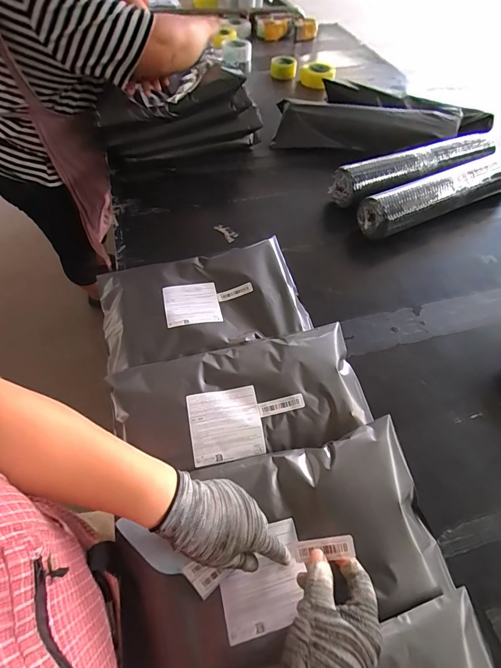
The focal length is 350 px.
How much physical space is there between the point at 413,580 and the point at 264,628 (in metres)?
0.175

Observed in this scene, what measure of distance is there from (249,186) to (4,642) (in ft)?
3.576

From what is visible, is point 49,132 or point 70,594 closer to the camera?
point 70,594

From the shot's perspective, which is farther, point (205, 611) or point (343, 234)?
point (343, 234)

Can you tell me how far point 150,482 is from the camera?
0.335 meters

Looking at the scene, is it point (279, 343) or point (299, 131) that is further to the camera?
point (299, 131)

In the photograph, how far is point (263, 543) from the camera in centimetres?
36.1

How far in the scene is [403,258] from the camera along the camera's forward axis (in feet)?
3.011

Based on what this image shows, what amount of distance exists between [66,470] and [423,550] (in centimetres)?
41.0

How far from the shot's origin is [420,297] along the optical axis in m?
0.777

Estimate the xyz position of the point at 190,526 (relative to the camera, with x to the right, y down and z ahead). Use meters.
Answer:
(-0.058, 0.184, 0.334)

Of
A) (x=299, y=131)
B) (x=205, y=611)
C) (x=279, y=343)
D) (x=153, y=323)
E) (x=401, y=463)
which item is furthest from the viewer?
(x=299, y=131)

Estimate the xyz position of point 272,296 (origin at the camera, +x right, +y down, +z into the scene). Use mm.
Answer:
(43, -73, 680)

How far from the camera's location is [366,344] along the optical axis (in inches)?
27.15

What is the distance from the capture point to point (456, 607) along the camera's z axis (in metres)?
0.380

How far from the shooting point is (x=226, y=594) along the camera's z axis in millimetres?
392

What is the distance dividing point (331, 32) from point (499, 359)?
1794mm

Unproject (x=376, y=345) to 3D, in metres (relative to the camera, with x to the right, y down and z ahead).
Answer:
(0.248, 0.022, 0.688)

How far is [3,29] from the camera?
0.791 meters

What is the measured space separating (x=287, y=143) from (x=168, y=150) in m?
0.371

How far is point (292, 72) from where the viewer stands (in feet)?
4.524

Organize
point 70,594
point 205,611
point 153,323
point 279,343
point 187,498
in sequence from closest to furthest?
point 70,594 < point 187,498 < point 205,611 < point 279,343 < point 153,323

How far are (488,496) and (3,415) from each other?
0.653 metres
